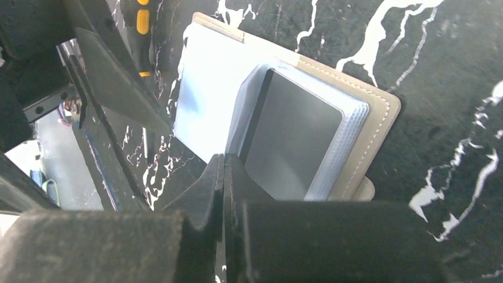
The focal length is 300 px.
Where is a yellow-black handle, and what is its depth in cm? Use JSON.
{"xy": [137, 1], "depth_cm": 26.6}
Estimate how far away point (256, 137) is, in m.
0.17
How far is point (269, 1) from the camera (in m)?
0.18
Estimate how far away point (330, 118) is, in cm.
13.7
